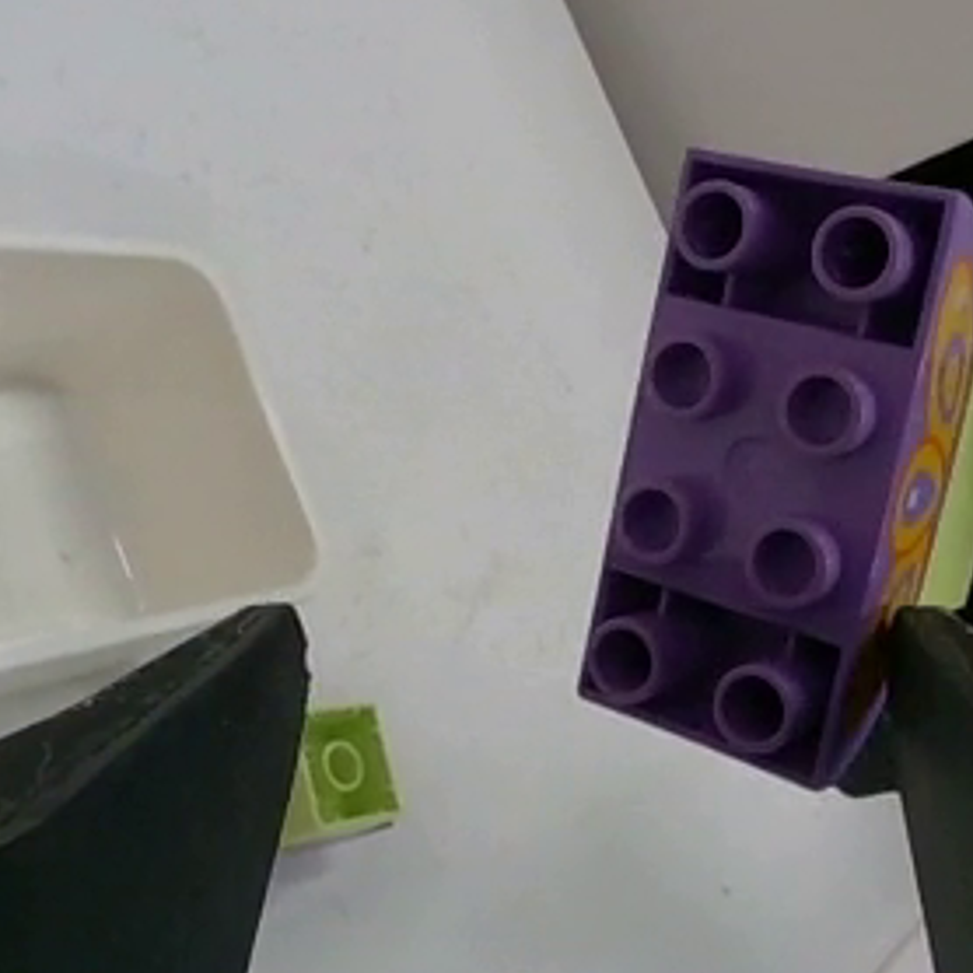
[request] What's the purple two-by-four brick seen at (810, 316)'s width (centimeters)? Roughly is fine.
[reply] 3 centimeters
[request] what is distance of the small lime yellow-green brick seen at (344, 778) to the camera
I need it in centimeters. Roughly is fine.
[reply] 36 centimeters
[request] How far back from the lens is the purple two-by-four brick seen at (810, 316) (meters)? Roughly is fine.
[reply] 0.14 meters
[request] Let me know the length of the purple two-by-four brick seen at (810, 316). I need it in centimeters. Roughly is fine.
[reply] 6 centimeters
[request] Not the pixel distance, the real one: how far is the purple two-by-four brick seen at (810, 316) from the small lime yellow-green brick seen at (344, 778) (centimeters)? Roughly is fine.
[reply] 25 centimeters
